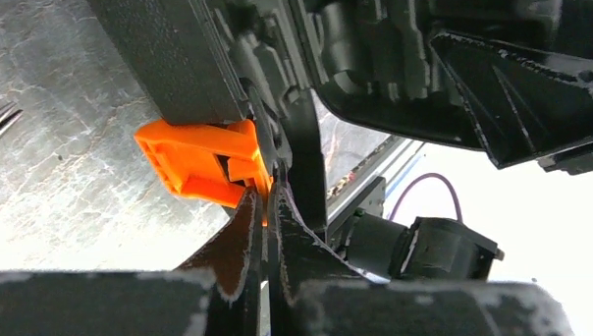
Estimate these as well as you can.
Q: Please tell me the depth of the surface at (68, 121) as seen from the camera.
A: Somewhere near 185 mm.
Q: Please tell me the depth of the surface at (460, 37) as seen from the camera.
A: Somewhere near 170 mm.
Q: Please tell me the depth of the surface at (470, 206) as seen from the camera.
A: Somewhere near 736 mm.
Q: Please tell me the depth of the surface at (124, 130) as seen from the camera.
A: Somewhere near 212 mm.
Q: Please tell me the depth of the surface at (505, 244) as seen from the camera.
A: Somewhere near 715 mm.
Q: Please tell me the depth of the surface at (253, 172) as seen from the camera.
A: Somewhere near 143 mm.
